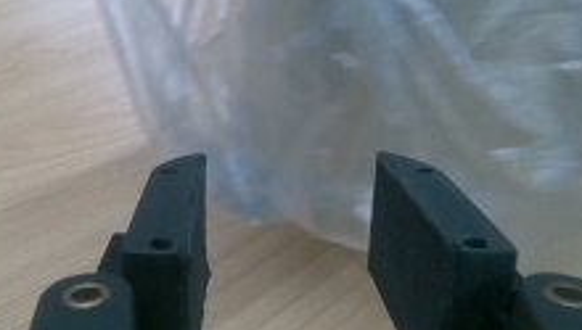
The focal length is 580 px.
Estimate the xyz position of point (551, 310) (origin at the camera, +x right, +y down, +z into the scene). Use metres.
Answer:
(0.029, 0.017, 0.068)

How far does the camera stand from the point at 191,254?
0.075 metres

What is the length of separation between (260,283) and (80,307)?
15.1 centimetres

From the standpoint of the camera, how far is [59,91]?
0.885ft

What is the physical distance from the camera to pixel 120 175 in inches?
9.37

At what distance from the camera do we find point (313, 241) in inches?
9.08

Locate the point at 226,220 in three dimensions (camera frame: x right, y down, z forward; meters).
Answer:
(-0.027, 0.022, 0.231)

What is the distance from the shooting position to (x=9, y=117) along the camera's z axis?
0.252 meters

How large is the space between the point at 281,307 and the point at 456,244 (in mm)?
139

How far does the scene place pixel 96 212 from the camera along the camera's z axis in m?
0.223

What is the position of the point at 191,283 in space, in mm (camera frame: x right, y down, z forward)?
(-13, 16, 76)

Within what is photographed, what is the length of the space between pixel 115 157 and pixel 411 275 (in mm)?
185

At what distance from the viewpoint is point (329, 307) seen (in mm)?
211

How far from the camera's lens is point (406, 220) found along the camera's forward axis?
9.1 cm

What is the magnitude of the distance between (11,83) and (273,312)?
0.565ft

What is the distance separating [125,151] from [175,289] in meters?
0.186

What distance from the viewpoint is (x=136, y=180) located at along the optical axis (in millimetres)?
238
